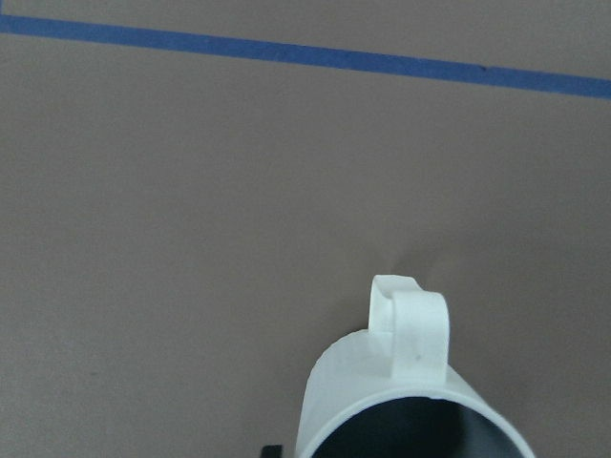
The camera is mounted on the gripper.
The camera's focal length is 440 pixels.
Seen from the camera, the spot at pixel x=495, y=274 lies at a depth of 0.228 metres.
In camera coordinates, the spot at pixel x=257, y=89 has a depth of 0.235 metres.
Along the camera's viewing axis, the spot at pixel x=329, y=198 is 0.233 metres out.
